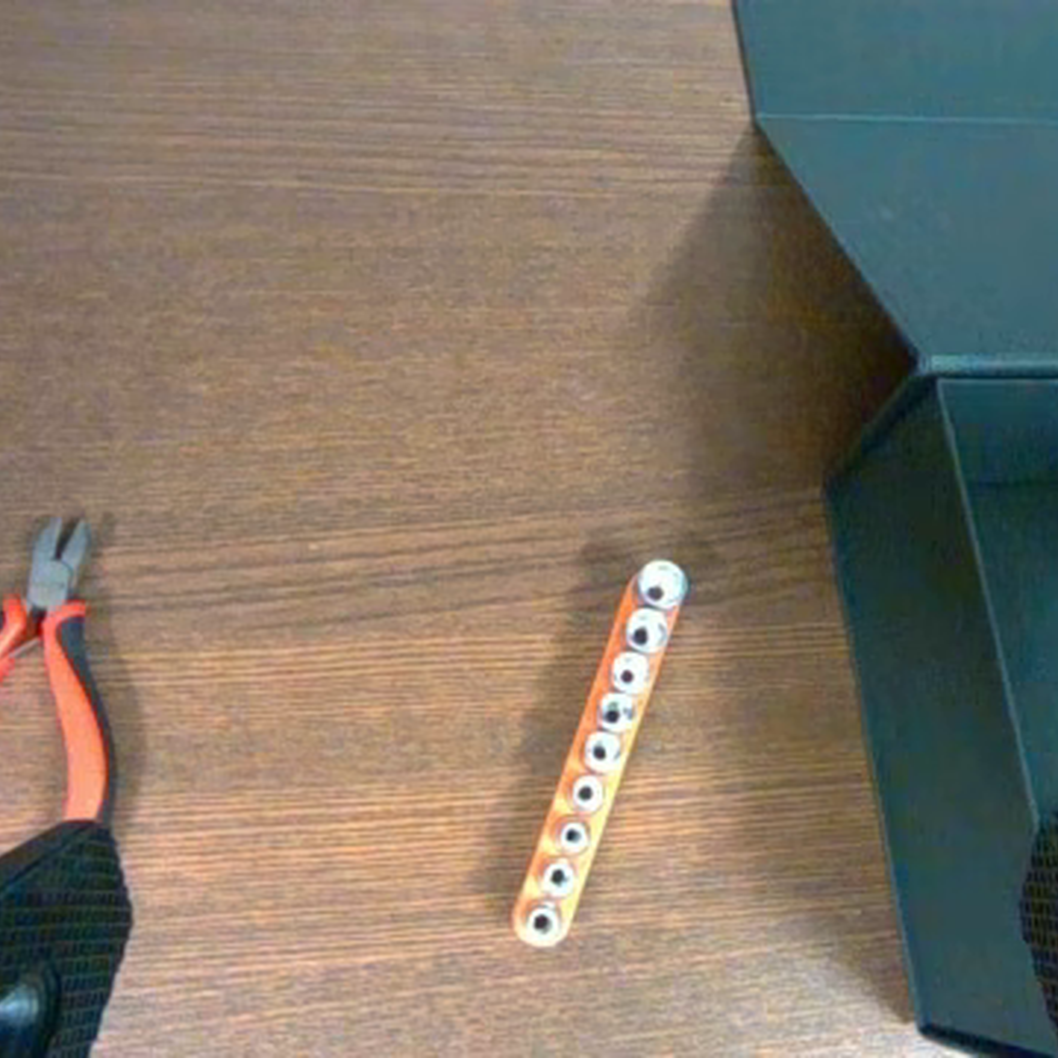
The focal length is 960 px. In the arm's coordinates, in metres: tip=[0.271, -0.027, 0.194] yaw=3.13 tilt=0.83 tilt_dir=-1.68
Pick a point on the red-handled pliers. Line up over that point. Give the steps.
Red-handled pliers: at (39, 615)
Where the gripper would land: (507, 890)
Gap right in the image ≈ -0.144 m
Gap up in the image ≈ 0.077 m
Image right, in the arm's axes = (cos(yaw), sin(yaw)) = (cos(3.13), sin(3.13)) = (-1.000, 0.012)
Image up, in the arm's axes = (-sin(yaw), cos(yaw)) = (-0.012, -1.000)
Move = gap right × image right + gap up × image up = -0.144 × (-1.000, 0.012) + 0.077 × (-0.012, -1.000) = (0.143, -0.079) m
New position = tip + move = (0.271, -0.027) + (0.143, -0.079) = (0.414, -0.106) m
Length of the move = √(0.143² + (-0.079)²) = 0.163 m
Lined up to begin with (within 0.02 m)? 0.163 ≥ 0.02, so no
